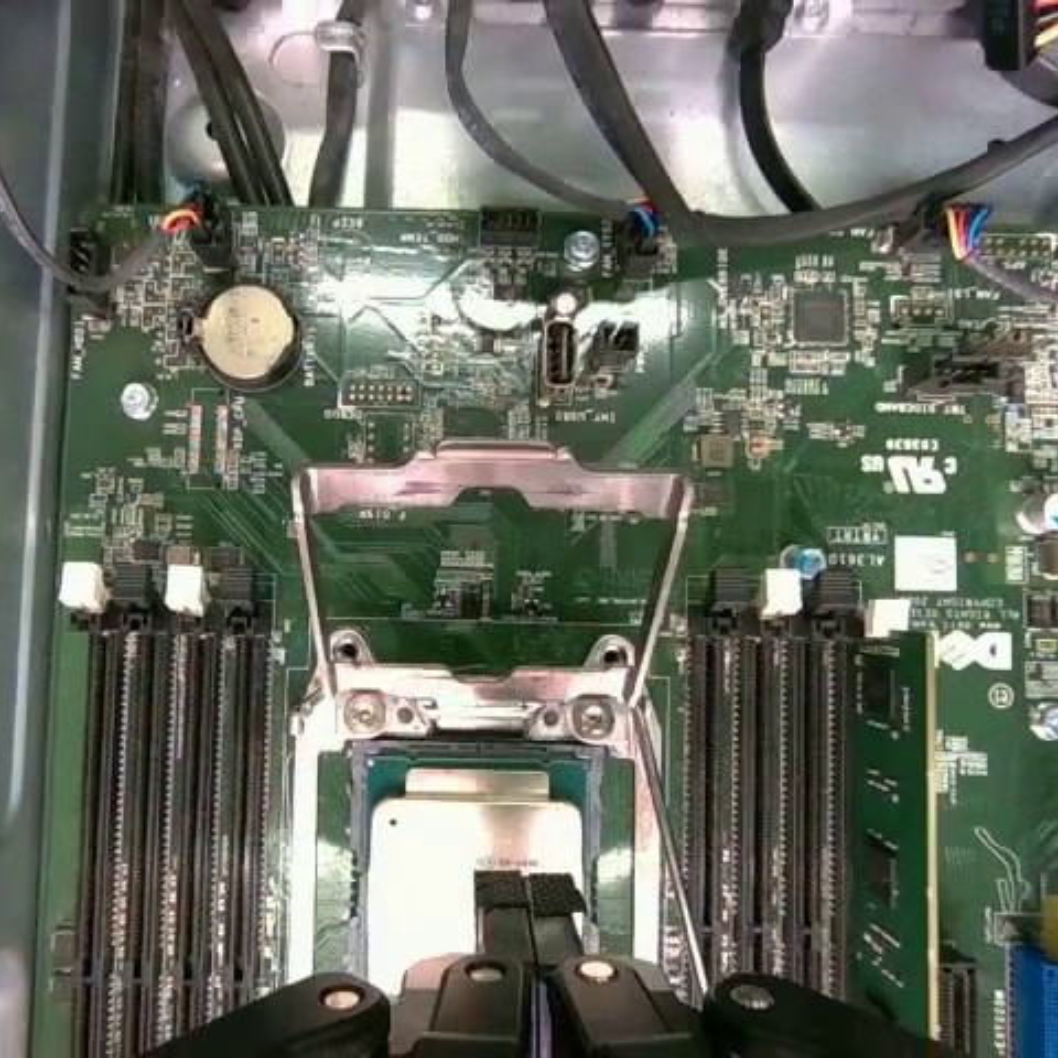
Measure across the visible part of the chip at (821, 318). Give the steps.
True size ≈ 1.2 cm
Edge pixels: (792, 318), (847, 318)
Size in pixels = 847 - 792 = 55 px
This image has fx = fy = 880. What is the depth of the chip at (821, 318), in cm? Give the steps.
Depth = focal length × true size / size in pixels = 880 × 1.2 / 55 = 19.2 cm
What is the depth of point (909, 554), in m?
0.184
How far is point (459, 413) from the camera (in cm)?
18.7
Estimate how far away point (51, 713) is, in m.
0.180
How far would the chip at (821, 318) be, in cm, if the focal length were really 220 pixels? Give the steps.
Depth = focal length × true size / size in pixels = 220 × 1.2 / 55 = 4.8 cm
